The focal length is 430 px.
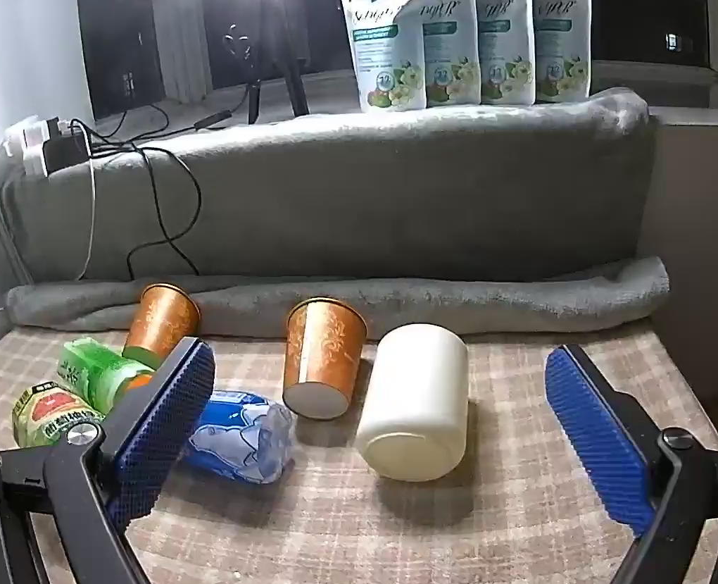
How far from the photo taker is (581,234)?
0.40 meters

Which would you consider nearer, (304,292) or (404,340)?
(404,340)

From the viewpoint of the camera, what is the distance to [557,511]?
0.24 m

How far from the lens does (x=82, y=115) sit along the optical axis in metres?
0.68

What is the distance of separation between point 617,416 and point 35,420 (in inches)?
13.56

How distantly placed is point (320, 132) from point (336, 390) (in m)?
0.23

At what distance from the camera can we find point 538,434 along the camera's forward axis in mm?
297

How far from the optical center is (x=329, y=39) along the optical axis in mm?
1021

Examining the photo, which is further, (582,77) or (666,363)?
(582,77)

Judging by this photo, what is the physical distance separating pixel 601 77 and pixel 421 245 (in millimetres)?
954

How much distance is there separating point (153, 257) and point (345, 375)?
293mm

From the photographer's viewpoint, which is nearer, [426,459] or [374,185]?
[426,459]

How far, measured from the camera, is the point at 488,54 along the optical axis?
1.403 feet

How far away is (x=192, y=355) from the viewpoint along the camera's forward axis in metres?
0.11

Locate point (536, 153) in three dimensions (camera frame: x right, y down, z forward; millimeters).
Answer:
(164, -124, 359)

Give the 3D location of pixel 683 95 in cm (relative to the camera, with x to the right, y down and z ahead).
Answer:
(96.1, -54.0, 91.5)

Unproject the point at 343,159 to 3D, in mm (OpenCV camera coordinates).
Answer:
(-15, -122, 388)

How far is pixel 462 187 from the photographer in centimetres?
38.7

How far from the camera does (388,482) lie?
0.940ft

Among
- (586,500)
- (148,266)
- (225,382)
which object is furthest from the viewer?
(148,266)

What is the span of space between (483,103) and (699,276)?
1.120 ft

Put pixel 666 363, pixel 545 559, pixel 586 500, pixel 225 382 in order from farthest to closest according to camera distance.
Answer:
pixel 225 382 > pixel 666 363 > pixel 586 500 > pixel 545 559

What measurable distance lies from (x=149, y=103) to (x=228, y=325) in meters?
0.91
